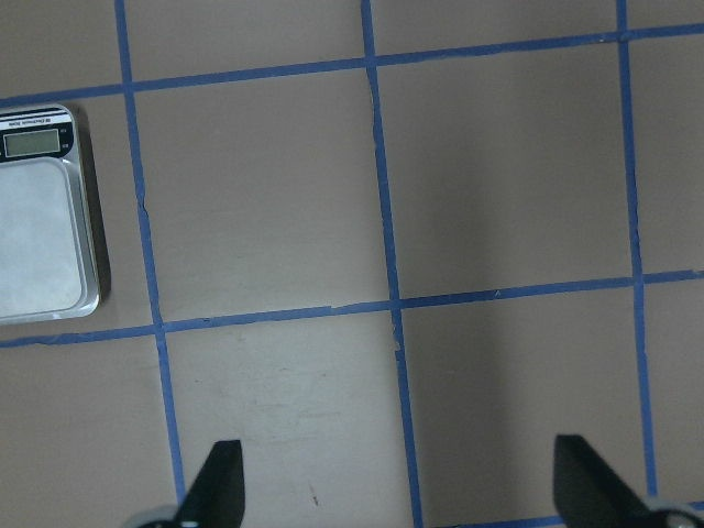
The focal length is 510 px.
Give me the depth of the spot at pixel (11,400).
52.4 centimeters
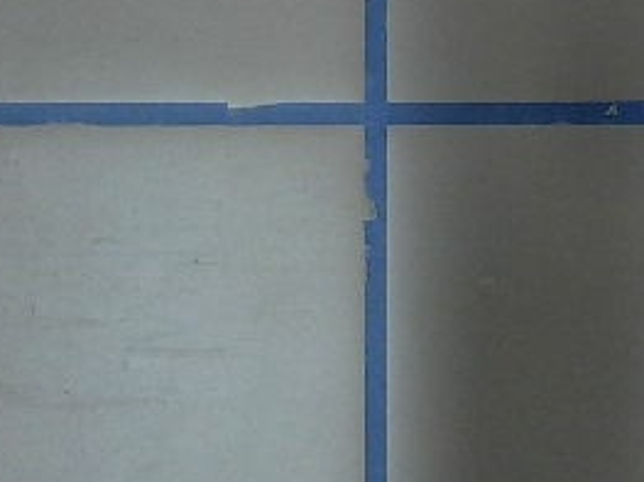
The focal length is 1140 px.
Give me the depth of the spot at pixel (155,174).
49.9 centimeters
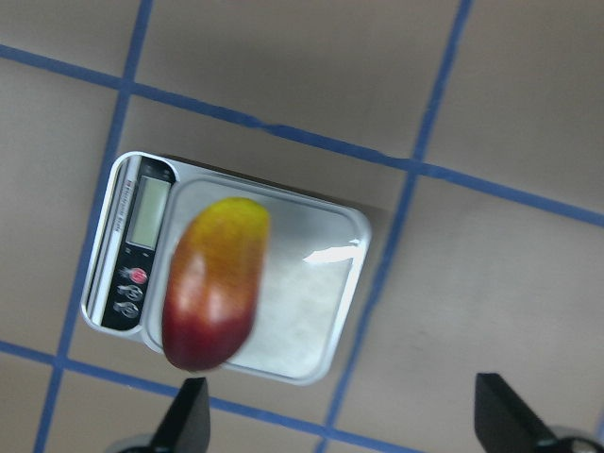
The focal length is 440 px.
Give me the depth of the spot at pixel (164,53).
34.8 centimeters
